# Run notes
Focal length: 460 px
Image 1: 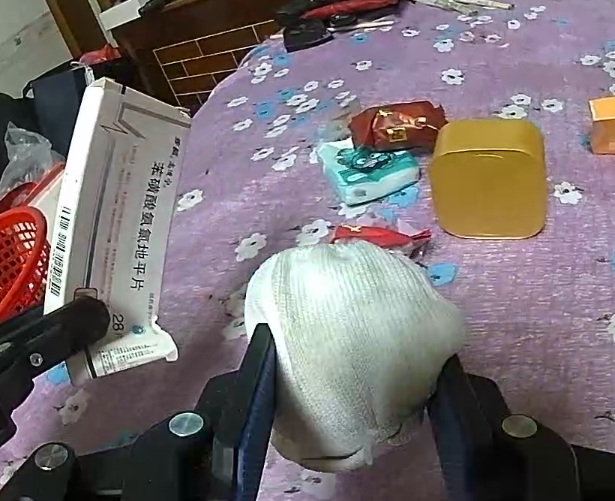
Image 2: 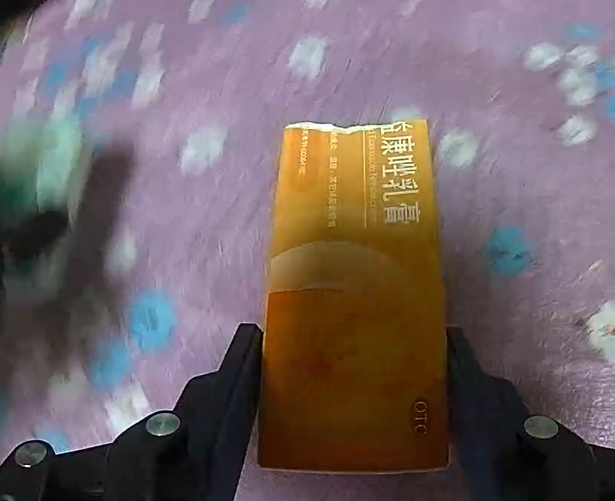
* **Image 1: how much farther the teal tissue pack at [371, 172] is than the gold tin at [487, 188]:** 83mm
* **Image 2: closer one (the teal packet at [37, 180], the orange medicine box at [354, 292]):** The orange medicine box
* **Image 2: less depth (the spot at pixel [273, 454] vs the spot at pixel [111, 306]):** The spot at pixel [273, 454]
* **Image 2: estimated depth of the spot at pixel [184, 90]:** 259mm
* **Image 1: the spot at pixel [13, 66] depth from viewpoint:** 1310mm
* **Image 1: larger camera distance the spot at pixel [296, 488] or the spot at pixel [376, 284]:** The spot at pixel [296, 488]
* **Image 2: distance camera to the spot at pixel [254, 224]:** 200mm
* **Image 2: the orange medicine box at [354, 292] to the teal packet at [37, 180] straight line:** 142mm
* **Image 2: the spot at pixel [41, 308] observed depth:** 193mm
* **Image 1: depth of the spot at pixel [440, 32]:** 497mm
